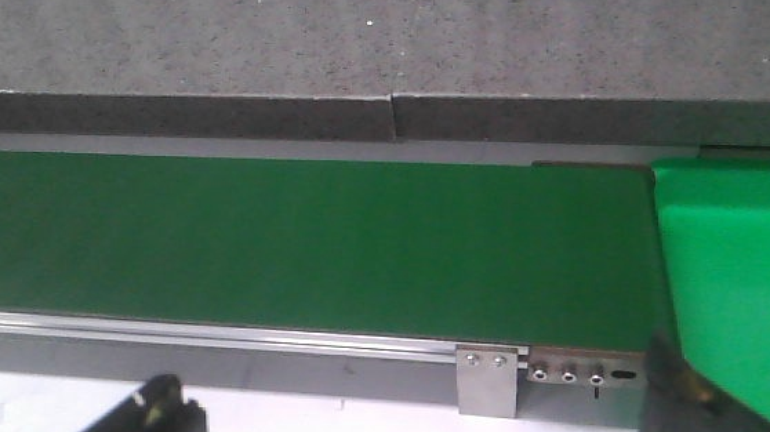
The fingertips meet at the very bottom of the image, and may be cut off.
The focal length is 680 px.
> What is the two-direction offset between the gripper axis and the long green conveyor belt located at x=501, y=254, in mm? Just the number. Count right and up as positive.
(53, -84)
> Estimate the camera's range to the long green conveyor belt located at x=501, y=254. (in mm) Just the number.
406
